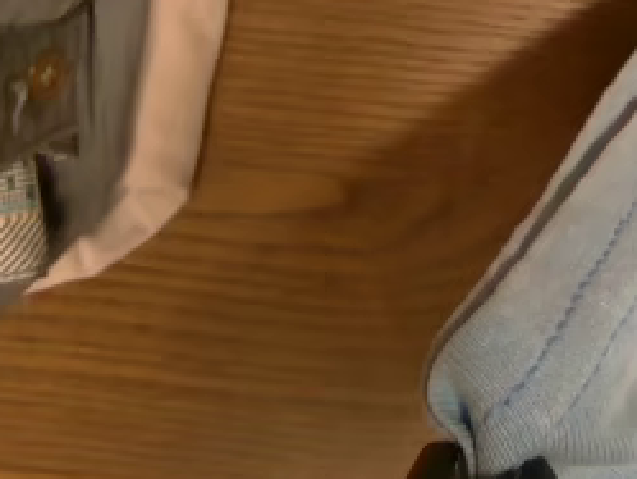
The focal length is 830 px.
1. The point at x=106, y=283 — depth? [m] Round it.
0.33 meters
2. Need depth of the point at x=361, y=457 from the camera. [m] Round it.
0.32 meters
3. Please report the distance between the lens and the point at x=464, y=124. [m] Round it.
0.30 meters
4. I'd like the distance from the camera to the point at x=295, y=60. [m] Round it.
0.31 meters
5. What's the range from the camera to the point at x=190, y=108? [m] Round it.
0.30 meters
